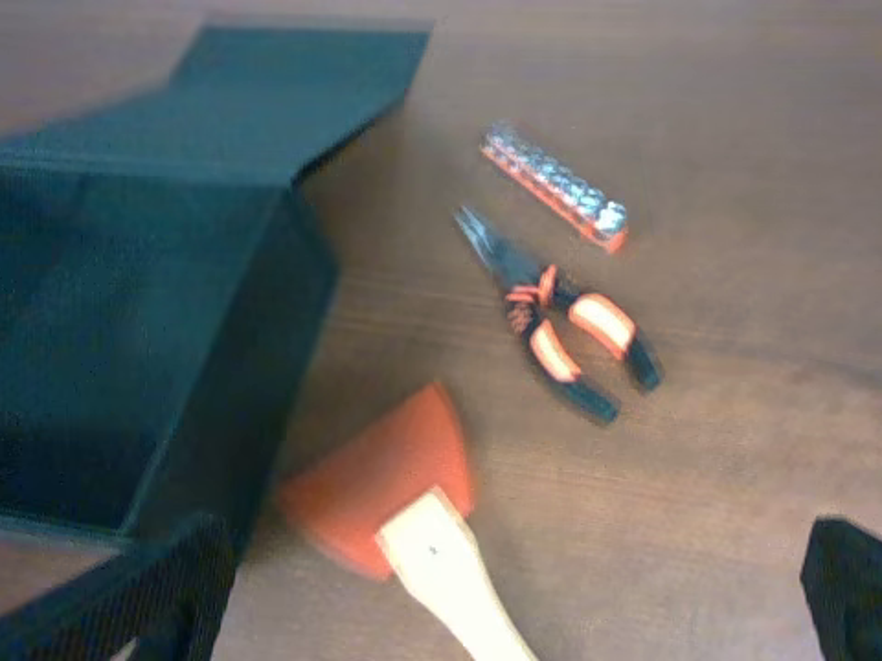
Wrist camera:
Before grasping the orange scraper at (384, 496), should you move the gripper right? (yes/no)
No.

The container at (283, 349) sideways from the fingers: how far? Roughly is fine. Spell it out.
Left one hundred twenty-one millimetres.

